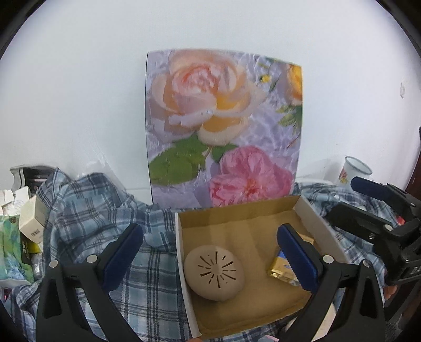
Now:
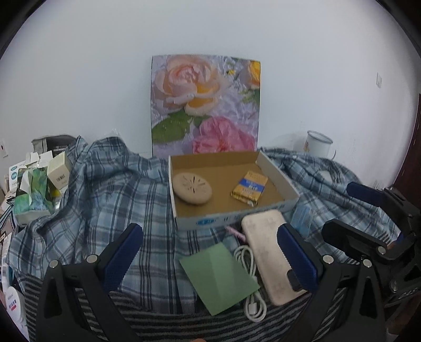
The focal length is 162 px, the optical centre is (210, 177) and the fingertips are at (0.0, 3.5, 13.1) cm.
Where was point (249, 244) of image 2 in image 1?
out of view
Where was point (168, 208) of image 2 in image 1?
[180, 302]
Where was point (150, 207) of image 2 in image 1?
[154, 297]
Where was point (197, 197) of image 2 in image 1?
[223, 291]
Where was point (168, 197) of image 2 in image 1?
[177, 280]
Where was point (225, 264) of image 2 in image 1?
out of view
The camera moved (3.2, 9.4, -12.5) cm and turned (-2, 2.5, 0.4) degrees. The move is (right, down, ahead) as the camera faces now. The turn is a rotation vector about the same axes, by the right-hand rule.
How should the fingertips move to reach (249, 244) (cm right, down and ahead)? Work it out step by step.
In image 1: out of view, so can't triangulate
Depth by eye ~ 20.9 cm
Right of the camera ~ 5.5 cm
Down from the camera ~ 9.4 cm
From the fingertips = (right, down, depth) - fingertips = (5.5, 9.4, 20.9) - (0.0, 3.5, 13.1) = (5.5, 5.9, 7.8) cm
Is that point where the fingertips would close? no
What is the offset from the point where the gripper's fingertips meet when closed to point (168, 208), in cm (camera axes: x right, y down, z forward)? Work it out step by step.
In image 1: (180, 302)
Lens distortion: too large to triangulate
Depth by eye ~ 29.3 cm
Right of the camera ~ -7.8 cm
Down from the camera ~ 5.8 cm
From the fingertips = (right, down, depth) - fingertips = (-7.8, 5.8, 29.3) - (0.0, 3.5, 13.1) = (-7.8, 2.3, 16.2) cm
Is that point where the fingertips would close? no
